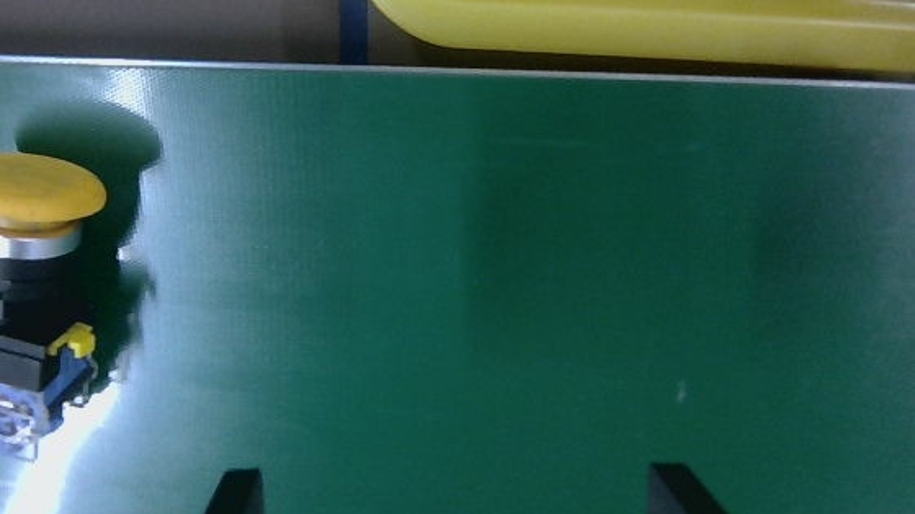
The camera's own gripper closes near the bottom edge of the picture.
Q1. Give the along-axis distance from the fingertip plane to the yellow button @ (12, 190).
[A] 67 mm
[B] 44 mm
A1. B

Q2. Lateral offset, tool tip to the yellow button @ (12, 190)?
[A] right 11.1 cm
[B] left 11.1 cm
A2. B

